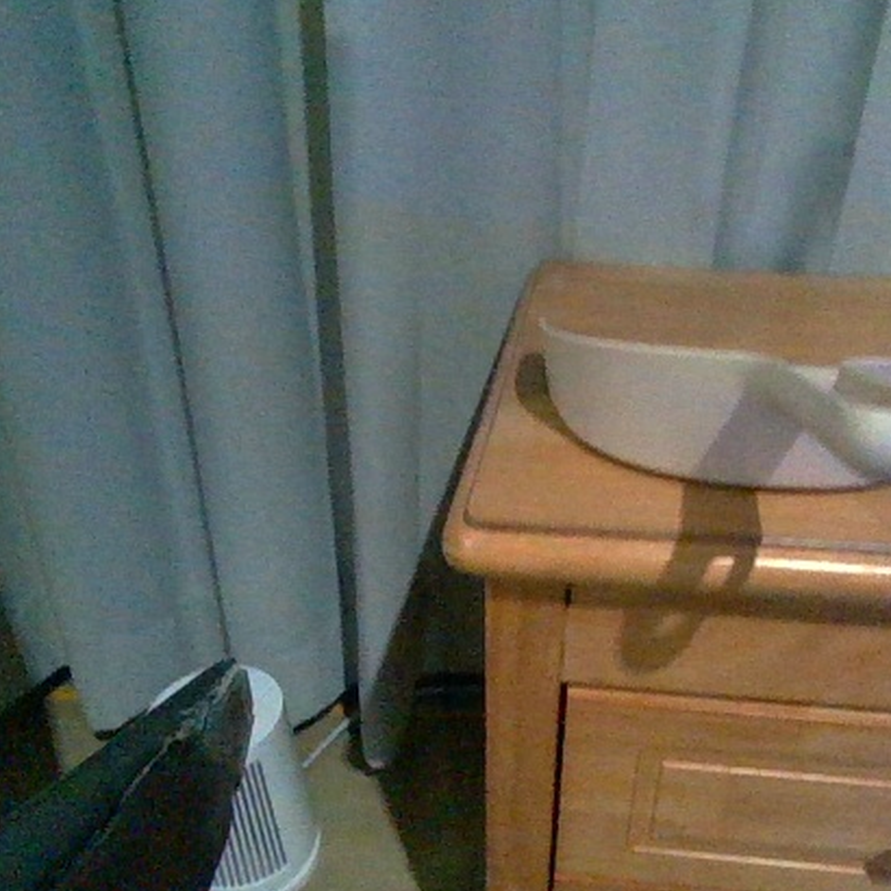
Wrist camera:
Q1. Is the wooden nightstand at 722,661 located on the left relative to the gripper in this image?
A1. No

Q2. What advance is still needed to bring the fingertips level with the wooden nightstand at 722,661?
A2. 8.7 in

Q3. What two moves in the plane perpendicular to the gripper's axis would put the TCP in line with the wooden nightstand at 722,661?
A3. Right by 3.2 in, down by 7.0 in

